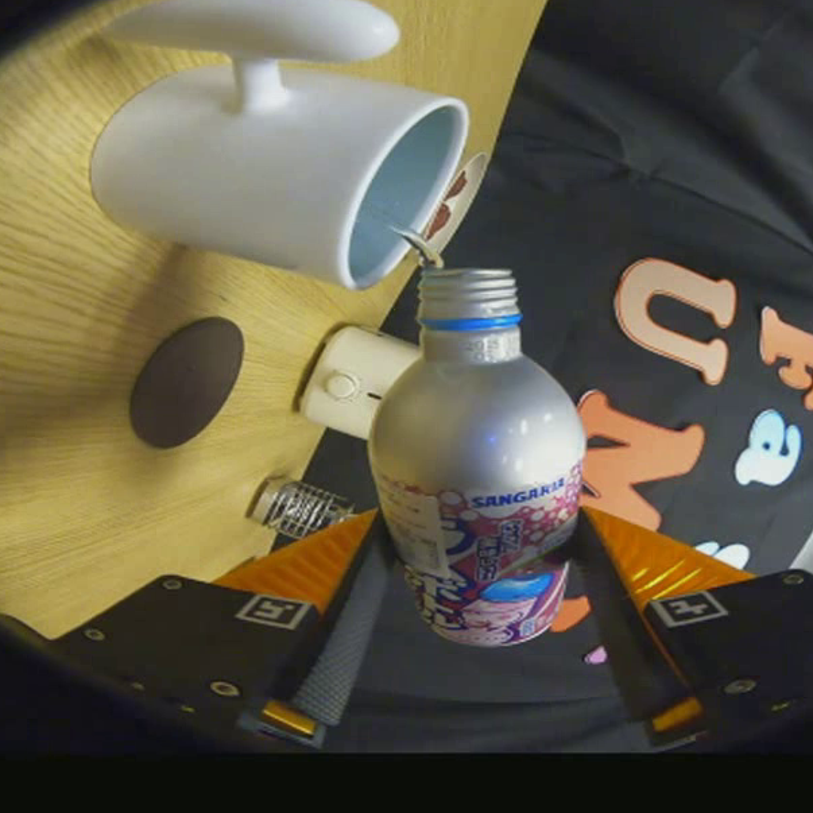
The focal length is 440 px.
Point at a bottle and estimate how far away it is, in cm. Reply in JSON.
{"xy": [479, 430], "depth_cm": 10.4}
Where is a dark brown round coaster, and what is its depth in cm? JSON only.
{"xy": [192, 366], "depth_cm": 20.2}
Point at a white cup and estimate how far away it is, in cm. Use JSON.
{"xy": [263, 163], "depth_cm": 8.4}
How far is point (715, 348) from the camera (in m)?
0.827
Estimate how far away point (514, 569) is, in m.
0.115
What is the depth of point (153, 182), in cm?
8.4
